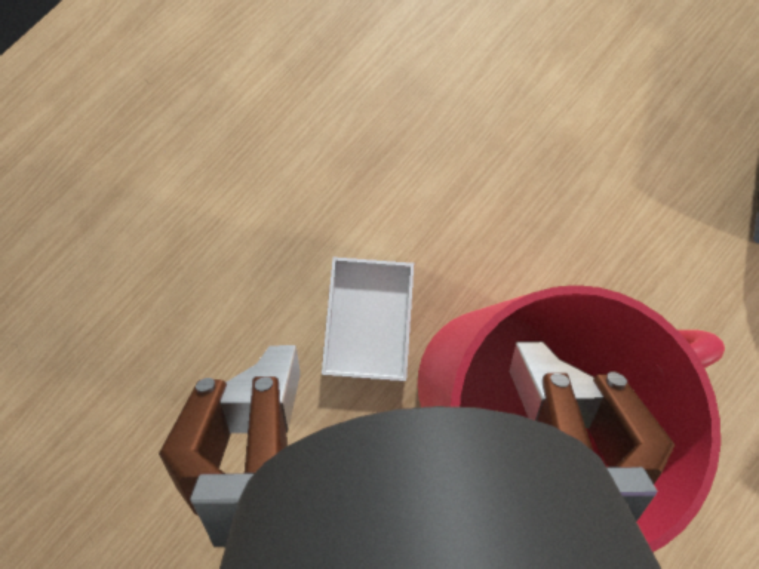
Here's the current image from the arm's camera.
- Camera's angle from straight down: 8 deg
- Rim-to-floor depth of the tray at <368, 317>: 0.8 cm
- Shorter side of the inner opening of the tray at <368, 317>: 4.6 cm
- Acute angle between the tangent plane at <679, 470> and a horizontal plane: 90 deg
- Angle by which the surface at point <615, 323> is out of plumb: 0 deg
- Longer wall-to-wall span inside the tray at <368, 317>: 6.6 cm
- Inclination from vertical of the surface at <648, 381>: 0 deg
